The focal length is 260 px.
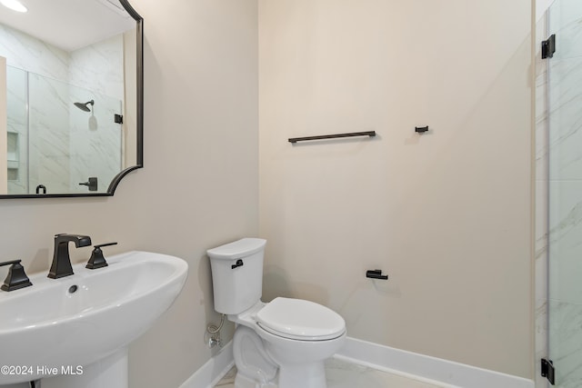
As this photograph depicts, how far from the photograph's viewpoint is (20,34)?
775 millimetres

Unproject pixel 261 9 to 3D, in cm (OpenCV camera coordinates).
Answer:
(-21, -133, 190)

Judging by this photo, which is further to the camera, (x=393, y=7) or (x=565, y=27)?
(x=393, y=7)

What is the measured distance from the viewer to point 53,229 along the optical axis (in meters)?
0.85

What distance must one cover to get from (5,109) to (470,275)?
2.03 metres

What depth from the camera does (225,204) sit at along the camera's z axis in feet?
5.19

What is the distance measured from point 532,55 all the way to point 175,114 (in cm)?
178

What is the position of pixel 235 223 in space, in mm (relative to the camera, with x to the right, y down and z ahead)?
(-354, 184, 1673)

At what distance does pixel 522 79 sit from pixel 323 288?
1.59 m

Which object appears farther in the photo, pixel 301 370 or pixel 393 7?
pixel 393 7

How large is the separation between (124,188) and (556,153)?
194 centimetres

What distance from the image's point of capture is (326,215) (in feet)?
5.72

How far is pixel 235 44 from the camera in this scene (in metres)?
1.67

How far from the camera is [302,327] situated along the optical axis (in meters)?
1.24

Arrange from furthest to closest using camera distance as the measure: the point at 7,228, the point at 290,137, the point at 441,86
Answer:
the point at 290,137 → the point at 441,86 → the point at 7,228

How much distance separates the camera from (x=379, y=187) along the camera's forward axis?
1.61 meters

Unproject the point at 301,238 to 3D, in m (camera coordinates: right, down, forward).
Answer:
(0.07, 0.31, 1.82)

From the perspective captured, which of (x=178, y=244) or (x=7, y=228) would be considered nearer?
(x=7, y=228)

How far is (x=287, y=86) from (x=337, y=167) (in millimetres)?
674

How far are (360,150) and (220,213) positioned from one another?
93 cm

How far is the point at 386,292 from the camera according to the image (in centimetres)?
161

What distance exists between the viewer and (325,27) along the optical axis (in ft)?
5.63

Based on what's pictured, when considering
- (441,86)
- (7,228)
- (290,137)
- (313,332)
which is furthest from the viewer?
(290,137)
